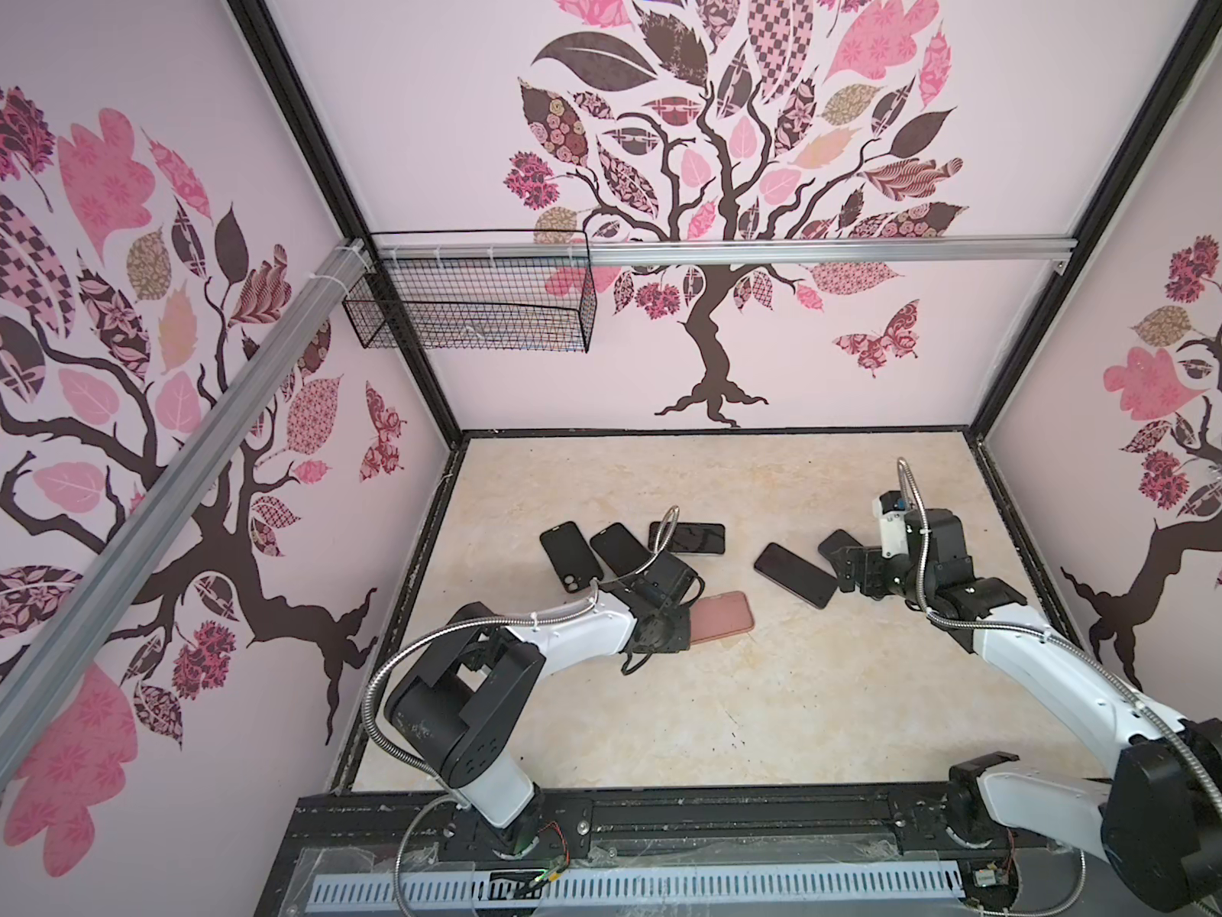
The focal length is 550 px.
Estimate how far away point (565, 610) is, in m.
0.578
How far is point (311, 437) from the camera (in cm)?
82.0
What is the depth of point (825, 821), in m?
0.769
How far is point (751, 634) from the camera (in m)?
0.932
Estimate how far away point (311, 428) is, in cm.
81.7
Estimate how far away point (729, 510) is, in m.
1.105
